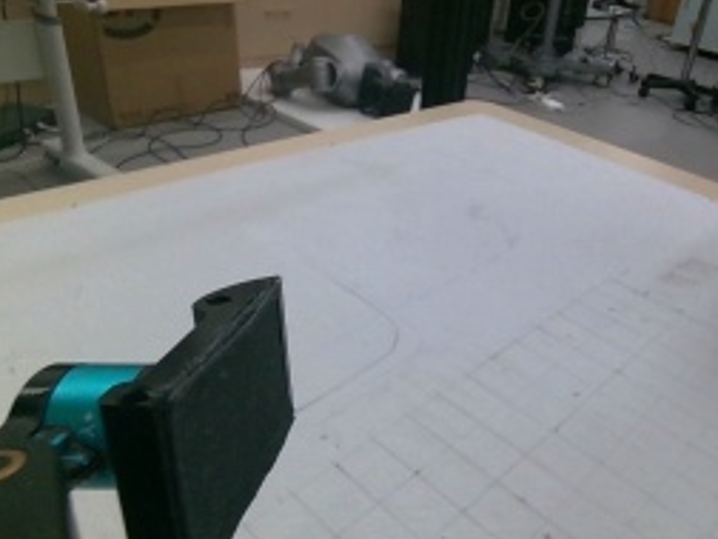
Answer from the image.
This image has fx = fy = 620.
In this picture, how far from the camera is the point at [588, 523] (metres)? 0.211 metres
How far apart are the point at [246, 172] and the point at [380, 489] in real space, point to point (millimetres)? 294 millimetres
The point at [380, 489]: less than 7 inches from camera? no
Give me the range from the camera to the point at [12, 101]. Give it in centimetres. 221.6 centimetres
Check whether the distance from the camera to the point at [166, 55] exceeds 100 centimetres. yes
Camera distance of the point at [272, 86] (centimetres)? 269.1 centimetres
